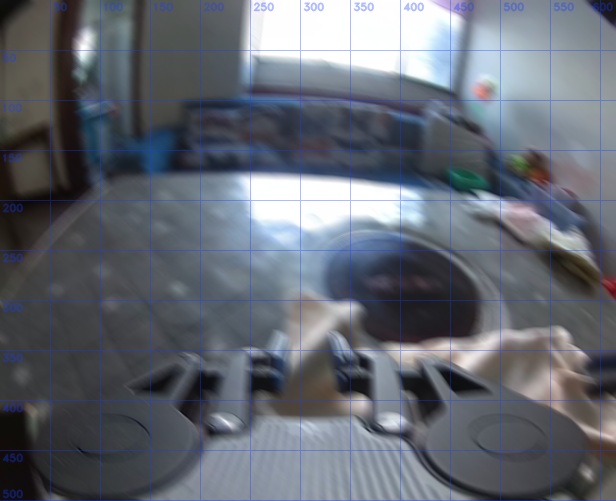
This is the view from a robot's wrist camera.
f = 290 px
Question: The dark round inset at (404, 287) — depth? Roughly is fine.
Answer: The dark round inset at (404, 287) has a depth from the camera of 36 centimeters.

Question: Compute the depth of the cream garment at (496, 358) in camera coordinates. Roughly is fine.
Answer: The z-distance from the camera to the cream garment at (496, 358) is 25 centimeters.

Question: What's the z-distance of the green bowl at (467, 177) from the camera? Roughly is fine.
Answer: The z-distance from the camera to the green bowl at (467, 177) is 167 centimeters.

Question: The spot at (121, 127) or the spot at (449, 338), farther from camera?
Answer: Out of the spot at (121, 127) and the spot at (449, 338), the one further from the camera is the spot at (121, 127).

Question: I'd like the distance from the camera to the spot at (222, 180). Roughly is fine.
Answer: From where the picture was taken, the spot at (222, 180) is about 55 centimeters away.

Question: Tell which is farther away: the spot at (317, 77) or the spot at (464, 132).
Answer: Checking the spot at (317, 77) against the spot at (464, 132), the farther from the camera turns out to be the spot at (317, 77).

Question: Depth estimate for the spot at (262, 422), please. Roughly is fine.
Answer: The photo places the spot at (262, 422) at a depth of 6 centimeters.

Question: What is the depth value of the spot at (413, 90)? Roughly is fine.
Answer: The spot at (413, 90) sits 220 centimeters from the camera.

